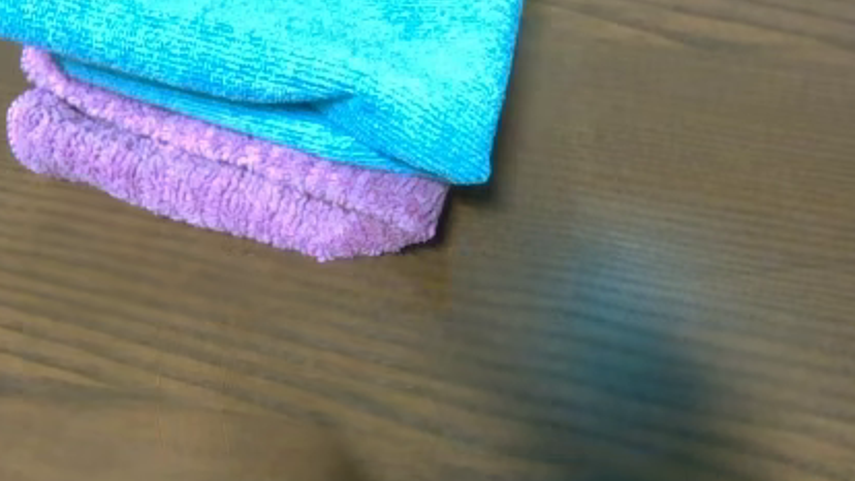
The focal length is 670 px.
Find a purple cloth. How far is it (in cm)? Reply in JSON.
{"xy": [209, 176], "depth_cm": 21.5}
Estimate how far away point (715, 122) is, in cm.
25.0
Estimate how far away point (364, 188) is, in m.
0.204
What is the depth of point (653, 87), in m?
0.259
